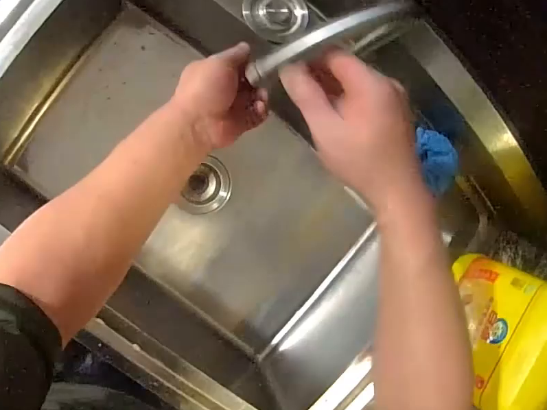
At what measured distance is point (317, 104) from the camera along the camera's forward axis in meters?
0.297

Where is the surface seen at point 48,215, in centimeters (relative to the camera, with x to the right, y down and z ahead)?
(-17.1, 0.4, 29.3)

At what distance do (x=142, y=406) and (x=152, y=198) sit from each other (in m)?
0.253

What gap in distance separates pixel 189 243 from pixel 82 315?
0.480 metres

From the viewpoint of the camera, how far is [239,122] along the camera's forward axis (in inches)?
16.58

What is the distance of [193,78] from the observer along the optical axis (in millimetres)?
374

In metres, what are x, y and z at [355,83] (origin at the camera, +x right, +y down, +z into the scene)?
(0.060, -0.086, 0.288)

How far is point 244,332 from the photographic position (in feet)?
2.661

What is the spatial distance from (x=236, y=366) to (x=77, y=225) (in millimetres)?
638

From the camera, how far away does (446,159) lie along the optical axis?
55.8cm

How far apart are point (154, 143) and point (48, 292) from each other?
15.1 centimetres

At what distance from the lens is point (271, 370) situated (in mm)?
731

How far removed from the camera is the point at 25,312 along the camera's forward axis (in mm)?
248

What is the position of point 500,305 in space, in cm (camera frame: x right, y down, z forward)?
(30.3, 11.2, 48.7)

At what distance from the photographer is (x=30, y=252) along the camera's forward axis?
0.272 m

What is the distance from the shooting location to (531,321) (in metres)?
0.436
